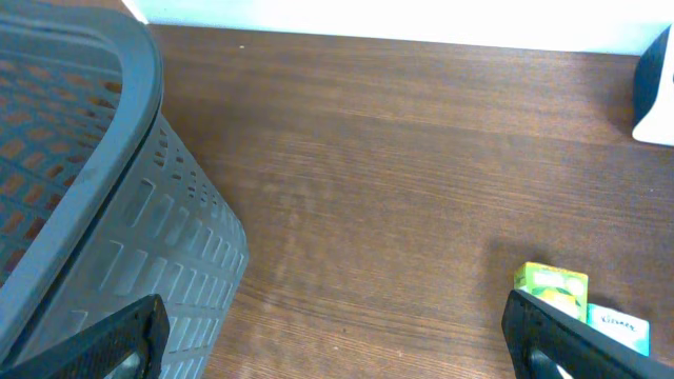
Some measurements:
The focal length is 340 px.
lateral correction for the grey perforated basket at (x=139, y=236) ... left
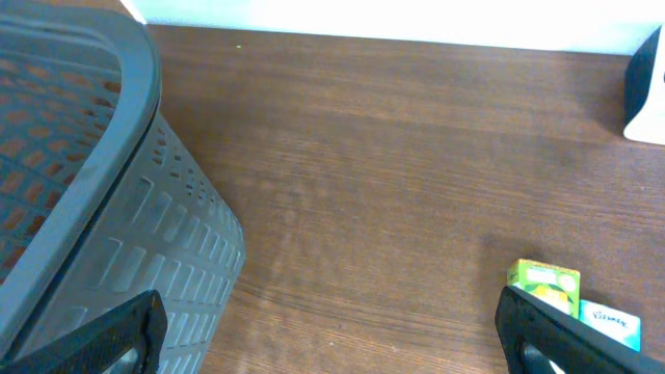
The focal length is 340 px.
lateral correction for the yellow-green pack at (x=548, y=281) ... right
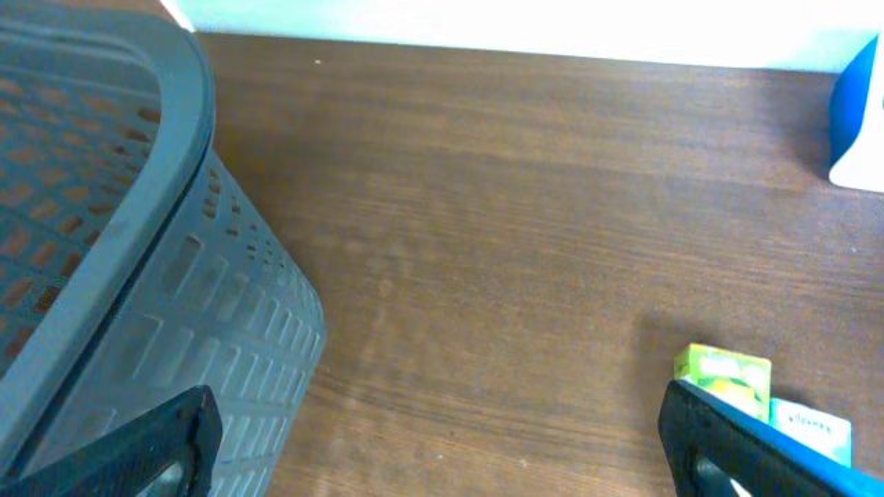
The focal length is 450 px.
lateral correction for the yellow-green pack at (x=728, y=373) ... right
